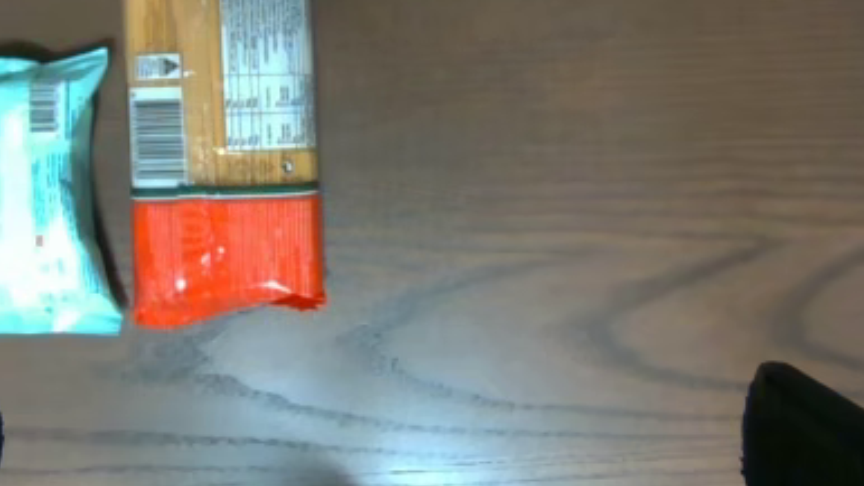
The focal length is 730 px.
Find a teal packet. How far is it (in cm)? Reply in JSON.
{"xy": [10, 106], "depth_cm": 31.1}
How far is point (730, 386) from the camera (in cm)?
35.7
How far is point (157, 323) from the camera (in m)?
0.334
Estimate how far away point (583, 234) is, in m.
0.353
